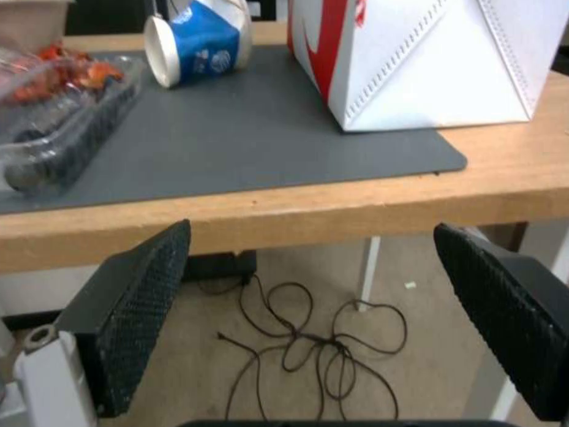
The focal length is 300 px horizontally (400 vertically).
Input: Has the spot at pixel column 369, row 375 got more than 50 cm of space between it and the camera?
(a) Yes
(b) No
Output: a
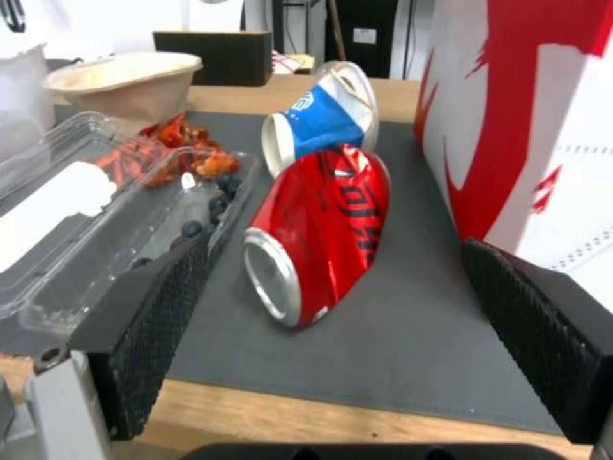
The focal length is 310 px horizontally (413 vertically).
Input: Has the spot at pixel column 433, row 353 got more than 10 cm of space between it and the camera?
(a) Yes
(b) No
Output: a
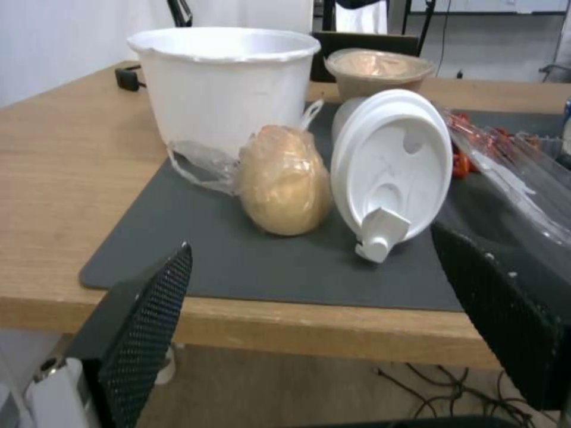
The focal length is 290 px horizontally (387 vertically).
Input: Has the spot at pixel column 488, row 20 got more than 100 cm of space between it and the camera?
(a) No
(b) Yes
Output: b
